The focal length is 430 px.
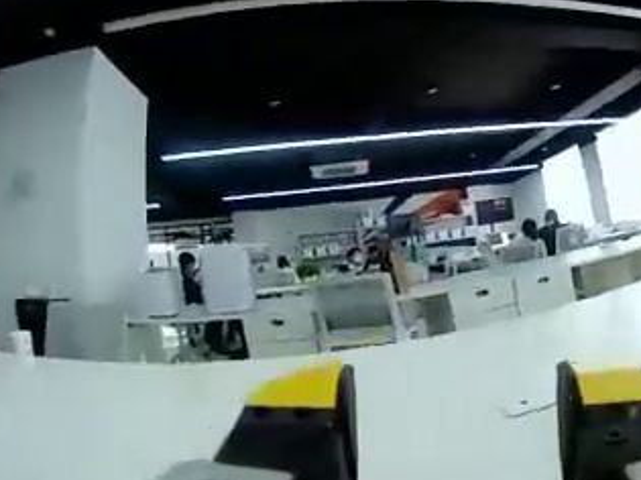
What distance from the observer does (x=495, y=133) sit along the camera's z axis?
465.2 centimetres

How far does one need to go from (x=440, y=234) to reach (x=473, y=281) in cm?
239.6

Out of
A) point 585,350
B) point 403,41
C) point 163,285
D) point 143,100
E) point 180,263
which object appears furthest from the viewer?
point 143,100

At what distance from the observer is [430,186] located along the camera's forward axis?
4.91 meters

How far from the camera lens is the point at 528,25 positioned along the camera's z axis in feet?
9.61

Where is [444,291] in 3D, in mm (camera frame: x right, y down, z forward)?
(699, 307, 2393)

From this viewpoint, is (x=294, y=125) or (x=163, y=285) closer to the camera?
(x=163, y=285)

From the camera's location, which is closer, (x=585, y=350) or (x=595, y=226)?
(x=585, y=350)

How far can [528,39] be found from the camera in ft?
10.25

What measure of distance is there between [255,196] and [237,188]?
0.39 metres

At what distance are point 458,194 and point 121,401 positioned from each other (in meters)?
4.67

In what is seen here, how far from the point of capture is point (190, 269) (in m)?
2.79

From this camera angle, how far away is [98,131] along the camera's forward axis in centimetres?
275.3

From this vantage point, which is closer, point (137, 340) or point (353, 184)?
point (137, 340)

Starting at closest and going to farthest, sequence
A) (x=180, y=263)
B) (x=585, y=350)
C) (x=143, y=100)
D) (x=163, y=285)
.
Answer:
(x=585, y=350) < (x=163, y=285) < (x=180, y=263) < (x=143, y=100)

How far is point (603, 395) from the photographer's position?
79 millimetres

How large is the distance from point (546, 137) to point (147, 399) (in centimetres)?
516.5

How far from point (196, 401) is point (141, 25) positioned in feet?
9.36

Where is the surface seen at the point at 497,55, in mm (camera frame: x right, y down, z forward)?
(1570, -1683, 3418)

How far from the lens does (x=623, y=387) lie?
0.259 feet

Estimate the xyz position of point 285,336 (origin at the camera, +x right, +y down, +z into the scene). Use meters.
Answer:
(-0.213, 0.539, 2.384)

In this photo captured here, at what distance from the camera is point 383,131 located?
4.73 meters

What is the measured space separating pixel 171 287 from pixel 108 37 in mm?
1913
